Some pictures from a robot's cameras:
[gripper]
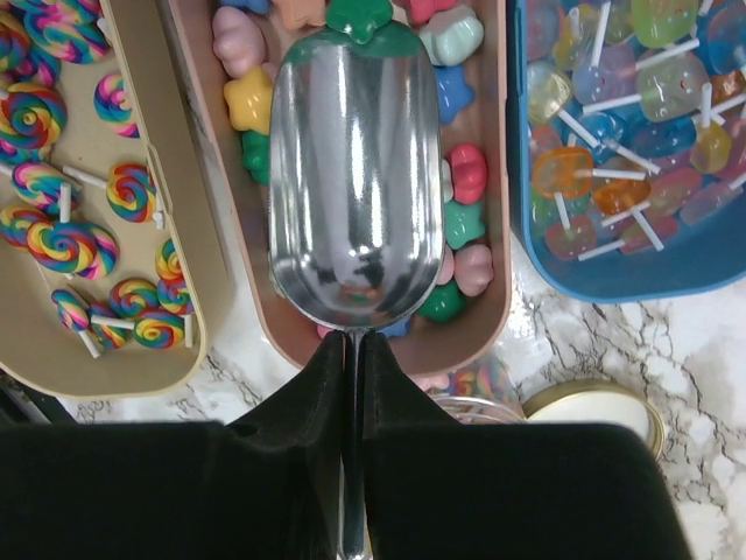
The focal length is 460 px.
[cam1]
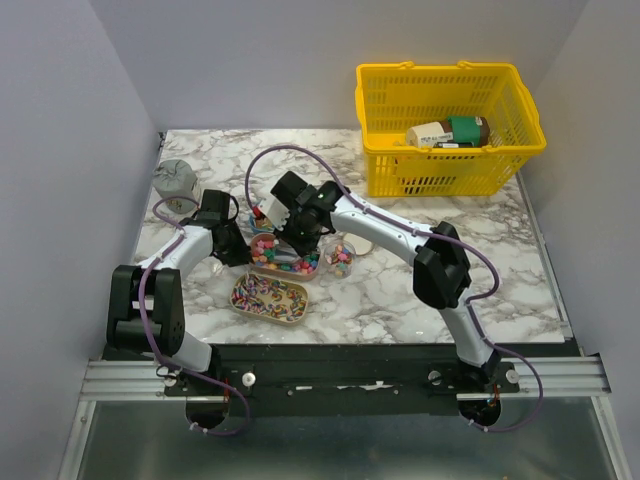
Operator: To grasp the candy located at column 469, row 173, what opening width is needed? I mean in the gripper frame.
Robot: Roughly 1.3cm
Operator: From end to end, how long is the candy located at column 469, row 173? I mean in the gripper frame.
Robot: Roughly 2.4cm
